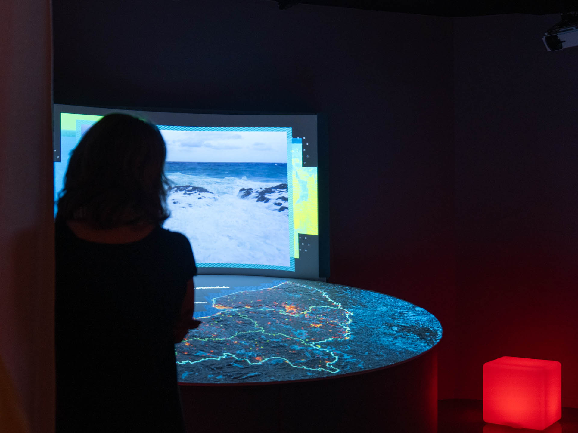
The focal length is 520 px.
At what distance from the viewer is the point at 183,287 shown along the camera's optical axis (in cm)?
109

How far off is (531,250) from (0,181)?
4.00 meters

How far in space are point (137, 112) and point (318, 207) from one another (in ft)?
4.65

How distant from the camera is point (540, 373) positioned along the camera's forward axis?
335cm

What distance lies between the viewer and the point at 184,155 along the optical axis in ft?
12.2

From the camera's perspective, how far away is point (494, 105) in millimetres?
4098

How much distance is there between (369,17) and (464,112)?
1.06 m

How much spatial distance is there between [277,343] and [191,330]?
44 centimetres

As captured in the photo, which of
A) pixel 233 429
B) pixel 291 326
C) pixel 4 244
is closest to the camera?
pixel 4 244

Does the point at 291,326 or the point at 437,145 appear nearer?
the point at 291,326

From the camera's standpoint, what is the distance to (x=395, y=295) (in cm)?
413

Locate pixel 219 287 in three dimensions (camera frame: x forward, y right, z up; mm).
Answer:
(3352, -443, -457)

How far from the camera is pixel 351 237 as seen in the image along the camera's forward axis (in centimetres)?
404

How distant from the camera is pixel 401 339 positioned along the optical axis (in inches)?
83.7

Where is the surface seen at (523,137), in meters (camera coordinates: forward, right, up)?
(4.04, 1.81, 0.61)

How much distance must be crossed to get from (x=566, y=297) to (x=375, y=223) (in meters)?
1.54

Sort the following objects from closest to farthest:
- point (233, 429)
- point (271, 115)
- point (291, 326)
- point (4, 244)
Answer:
point (4, 244)
point (233, 429)
point (291, 326)
point (271, 115)

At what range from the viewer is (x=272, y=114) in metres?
3.74

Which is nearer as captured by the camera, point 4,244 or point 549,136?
point 4,244

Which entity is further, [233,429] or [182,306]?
[233,429]

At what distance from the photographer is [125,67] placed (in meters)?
3.50

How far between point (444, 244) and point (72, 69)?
301cm

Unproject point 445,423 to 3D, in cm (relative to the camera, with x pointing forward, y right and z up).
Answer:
(372, 112, -147)
